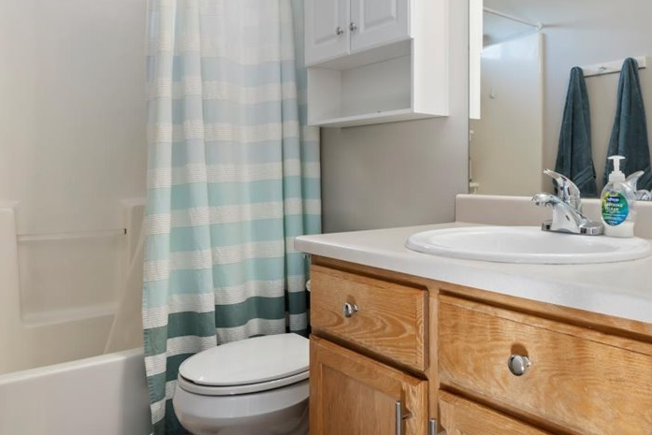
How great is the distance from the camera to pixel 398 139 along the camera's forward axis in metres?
1.95

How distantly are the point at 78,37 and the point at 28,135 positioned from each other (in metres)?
0.49

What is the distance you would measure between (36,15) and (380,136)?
1621 mm

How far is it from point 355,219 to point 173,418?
3.19 ft

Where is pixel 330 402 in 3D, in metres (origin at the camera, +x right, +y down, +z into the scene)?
(0.02, 0.44, 1.33)

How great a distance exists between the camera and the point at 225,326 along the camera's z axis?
214 cm

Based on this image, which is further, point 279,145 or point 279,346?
point 279,145

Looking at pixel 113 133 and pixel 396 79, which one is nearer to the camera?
pixel 396 79

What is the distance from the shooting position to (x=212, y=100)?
206 centimetres

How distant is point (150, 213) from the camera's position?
1980 millimetres

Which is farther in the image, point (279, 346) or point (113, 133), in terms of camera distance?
point (113, 133)

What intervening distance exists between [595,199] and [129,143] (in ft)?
7.19

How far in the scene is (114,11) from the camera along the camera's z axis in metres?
2.66

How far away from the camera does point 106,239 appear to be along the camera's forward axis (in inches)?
106

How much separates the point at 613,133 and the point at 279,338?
1279mm

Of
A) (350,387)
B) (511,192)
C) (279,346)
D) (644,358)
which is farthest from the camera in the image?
(279,346)

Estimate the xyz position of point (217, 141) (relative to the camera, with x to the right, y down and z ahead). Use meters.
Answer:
(-0.39, -0.29, 2.07)

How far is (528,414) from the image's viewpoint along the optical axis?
83 centimetres

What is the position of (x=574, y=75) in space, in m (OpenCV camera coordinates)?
(0.68, -0.39, 1.34)

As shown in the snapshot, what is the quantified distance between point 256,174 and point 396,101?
0.63 metres

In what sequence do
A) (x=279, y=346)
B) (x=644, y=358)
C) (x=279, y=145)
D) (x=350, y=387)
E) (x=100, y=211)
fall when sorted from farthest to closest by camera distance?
1. (x=100, y=211)
2. (x=279, y=145)
3. (x=279, y=346)
4. (x=350, y=387)
5. (x=644, y=358)

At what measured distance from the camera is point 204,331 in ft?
6.73

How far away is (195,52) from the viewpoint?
1.98 metres
